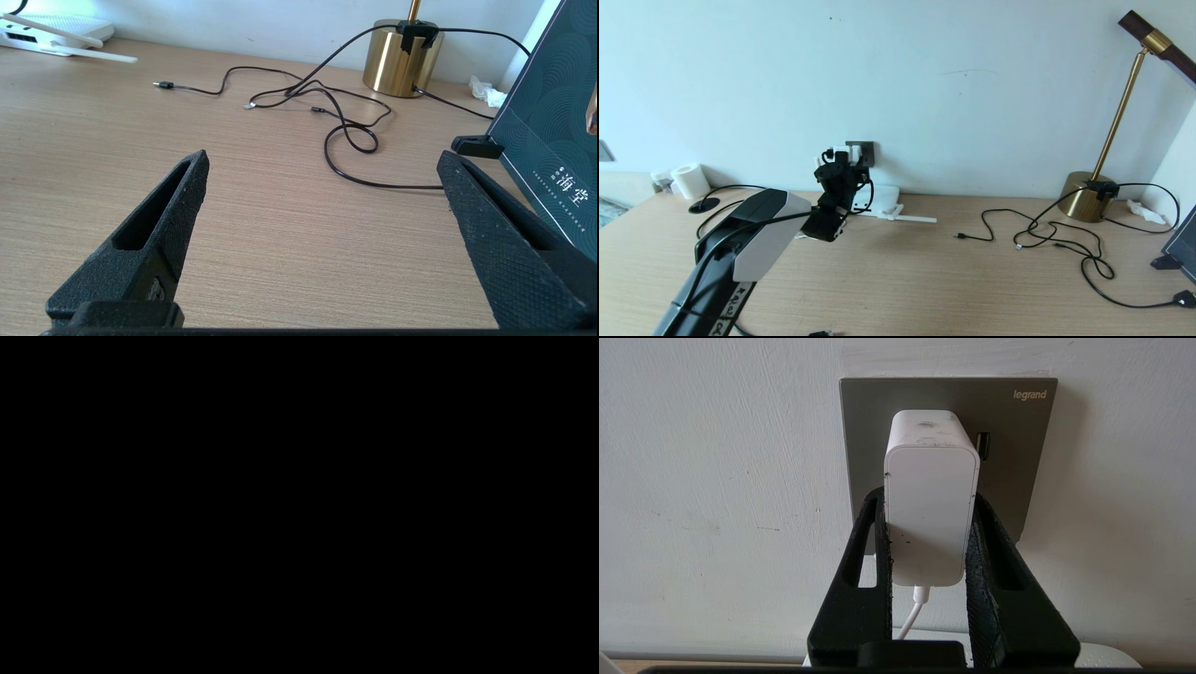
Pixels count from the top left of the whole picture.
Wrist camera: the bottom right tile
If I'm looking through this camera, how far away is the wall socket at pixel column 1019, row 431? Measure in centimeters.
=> It's roughly 13.0 cm from the lens.
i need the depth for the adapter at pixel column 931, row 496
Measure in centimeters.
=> Looks like 10.0 cm.
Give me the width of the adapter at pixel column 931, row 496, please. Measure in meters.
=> 0.030 m wide.
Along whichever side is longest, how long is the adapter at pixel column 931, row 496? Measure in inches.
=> I'd say 2.8 in.
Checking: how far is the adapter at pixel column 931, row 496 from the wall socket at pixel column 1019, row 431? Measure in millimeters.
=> Around 59 mm.
